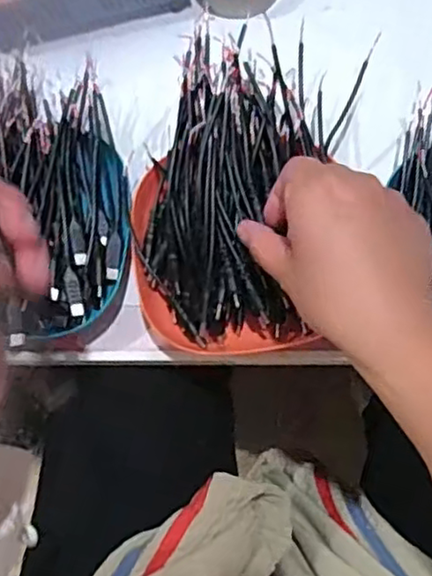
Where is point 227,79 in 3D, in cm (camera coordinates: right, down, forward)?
(0.8, -12.5, 40.9)

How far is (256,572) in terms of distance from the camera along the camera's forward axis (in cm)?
43.8

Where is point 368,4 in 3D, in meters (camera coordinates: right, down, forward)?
(0.112, -0.206, 0.486)

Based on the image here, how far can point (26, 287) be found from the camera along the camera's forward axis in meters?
0.296

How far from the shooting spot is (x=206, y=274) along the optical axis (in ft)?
1.303

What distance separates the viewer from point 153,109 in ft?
1.581

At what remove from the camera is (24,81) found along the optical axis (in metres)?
0.440

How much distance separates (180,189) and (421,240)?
0.150 meters

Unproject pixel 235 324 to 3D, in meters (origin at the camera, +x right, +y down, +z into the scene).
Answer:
(0.013, 0.023, 0.417)

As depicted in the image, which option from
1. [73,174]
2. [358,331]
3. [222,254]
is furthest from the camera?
[73,174]

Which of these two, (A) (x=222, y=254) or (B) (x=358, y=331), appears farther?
(A) (x=222, y=254)

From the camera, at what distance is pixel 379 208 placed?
319mm

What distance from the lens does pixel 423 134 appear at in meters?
0.410

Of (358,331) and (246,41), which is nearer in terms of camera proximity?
(358,331)

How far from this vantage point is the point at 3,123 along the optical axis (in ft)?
1.424

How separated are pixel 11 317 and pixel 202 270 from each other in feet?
0.374

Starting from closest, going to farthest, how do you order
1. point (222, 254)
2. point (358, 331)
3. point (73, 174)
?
point (358, 331) < point (222, 254) < point (73, 174)

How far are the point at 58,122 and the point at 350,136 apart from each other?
192mm

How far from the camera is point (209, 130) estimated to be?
0.402 metres

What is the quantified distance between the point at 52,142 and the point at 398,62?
0.241m

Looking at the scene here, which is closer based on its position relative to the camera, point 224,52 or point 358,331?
point 358,331

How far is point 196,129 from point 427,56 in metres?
0.184

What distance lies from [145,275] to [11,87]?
0.148m
